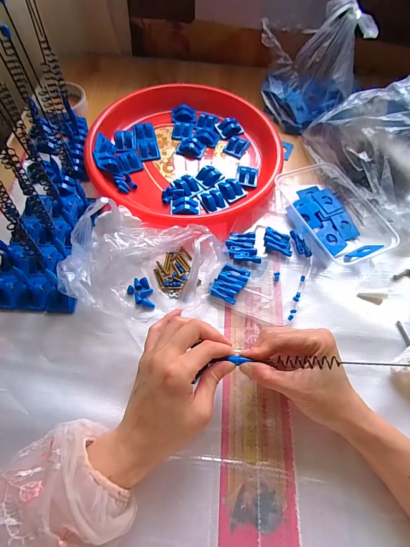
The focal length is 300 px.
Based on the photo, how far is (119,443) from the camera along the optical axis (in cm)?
26.5

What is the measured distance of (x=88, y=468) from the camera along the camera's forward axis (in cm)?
24.1

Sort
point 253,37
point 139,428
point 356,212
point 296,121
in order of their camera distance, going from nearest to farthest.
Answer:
point 139,428 < point 356,212 < point 296,121 < point 253,37

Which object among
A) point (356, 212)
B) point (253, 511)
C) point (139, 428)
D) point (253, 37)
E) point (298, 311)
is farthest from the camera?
point (253, 37)

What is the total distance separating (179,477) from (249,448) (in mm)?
75

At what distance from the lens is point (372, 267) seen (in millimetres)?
426

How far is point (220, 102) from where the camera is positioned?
54.3 cm

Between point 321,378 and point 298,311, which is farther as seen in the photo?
point 298,311

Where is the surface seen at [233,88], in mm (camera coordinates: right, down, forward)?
(58, -373, 609)

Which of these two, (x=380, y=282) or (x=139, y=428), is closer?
(x=139, y=428)

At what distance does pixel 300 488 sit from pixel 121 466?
0.579 ft

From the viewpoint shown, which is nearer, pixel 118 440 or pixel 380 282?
pixel 118 440

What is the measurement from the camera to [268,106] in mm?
560

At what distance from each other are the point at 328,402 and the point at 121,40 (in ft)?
2.492

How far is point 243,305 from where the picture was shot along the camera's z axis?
0.384 meters

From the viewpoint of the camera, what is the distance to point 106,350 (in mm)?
354

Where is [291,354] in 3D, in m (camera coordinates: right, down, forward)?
(0.083, 0.077, 0.289)

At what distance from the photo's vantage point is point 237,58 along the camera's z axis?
0.658m

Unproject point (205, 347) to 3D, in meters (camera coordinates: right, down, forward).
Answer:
(0.001, 0.068, 0.282)

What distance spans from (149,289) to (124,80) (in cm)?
49.5

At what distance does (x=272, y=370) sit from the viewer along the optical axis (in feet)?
0.940

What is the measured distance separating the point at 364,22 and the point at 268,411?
0.589 m

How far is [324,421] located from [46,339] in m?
0.313
